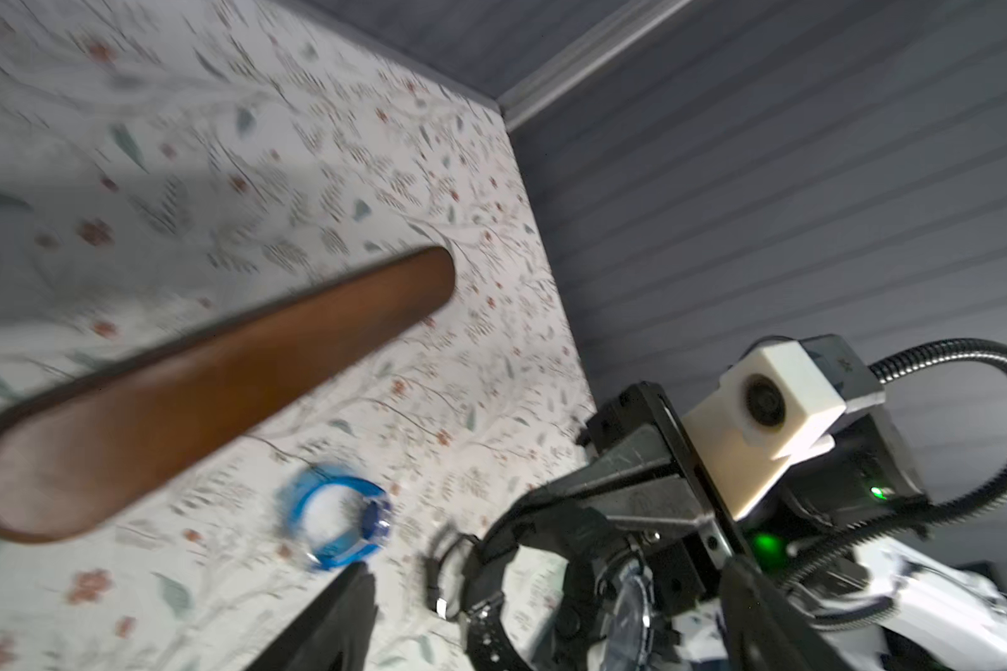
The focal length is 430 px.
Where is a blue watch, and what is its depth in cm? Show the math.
Pixel: (340, 520)
Endpoints: (299, 472), (370, 555)
Size in pixels = √((370 - 299)² + (555 - 472)²) = 109 px
Physical size ≈ 8.5 cm
Distance = focal length × physical size / size in pixels = 430 × 8.5 / 109 = 33.5 cm
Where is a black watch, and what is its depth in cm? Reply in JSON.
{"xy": [617, 618], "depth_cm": 13.3}
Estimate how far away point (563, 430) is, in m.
0.68
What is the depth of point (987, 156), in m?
0.54
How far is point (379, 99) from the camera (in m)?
0.53
